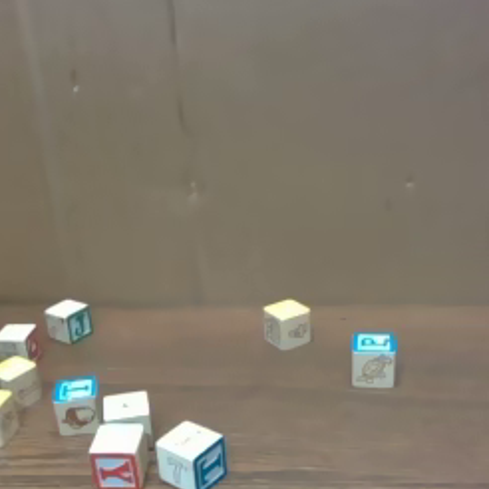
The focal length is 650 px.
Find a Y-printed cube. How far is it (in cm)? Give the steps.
Pixel: (191, 444)
Opposite edges: (158, 459), (225, 459)
Size in pixels = 225 − 158 = 67 px
Actual size ≈ 4.1 cm
Depth = focal length × actual size ÷ size in pixels = 650 × 4.1 ÷ 67 = 39.8 cm
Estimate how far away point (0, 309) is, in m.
0.719
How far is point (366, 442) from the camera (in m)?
0.414
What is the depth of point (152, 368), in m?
0.541
